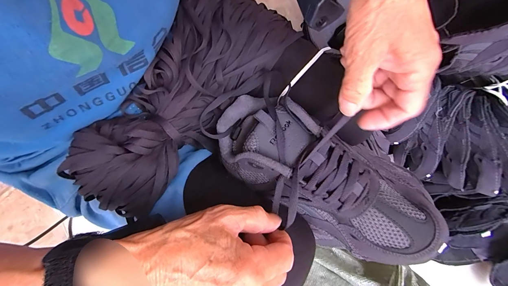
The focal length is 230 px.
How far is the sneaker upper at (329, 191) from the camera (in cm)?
25.0
